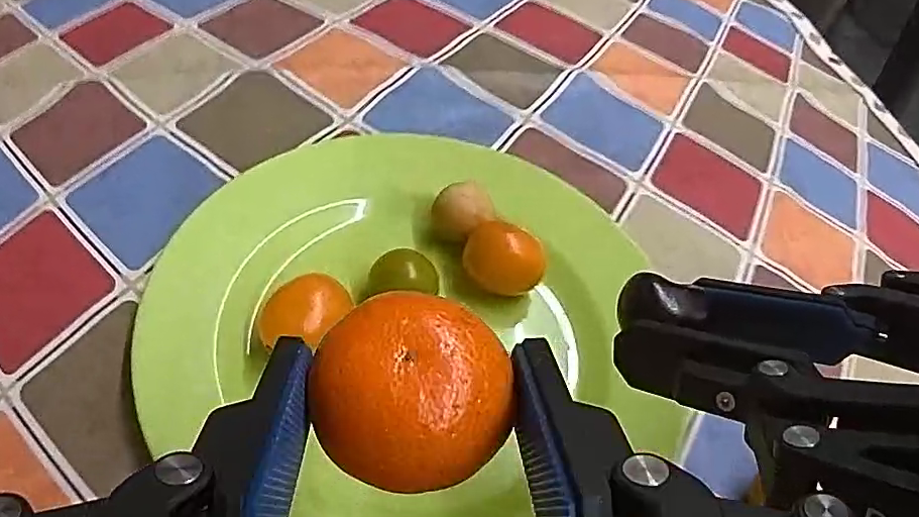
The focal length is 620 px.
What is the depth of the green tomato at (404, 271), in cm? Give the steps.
Real size ≈ 2.7 cm
Edge pixels: (368, 273), (437, 270)
Size in pixels = √((437 - 368)² + (273 - 270)²) = 69 px
Distance from the camera = focal length × real size / size in pixels = 620 × 2.7 / 69 = 24.3 cm
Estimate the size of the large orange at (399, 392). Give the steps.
Real size ≈ 3.7 cm
Edge pixels: (310, 392), (512, 392)
Size in pixels = 512 - 310 = 202 px
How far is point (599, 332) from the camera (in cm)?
25.1
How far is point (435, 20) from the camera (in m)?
0.435
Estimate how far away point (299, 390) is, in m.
0.108
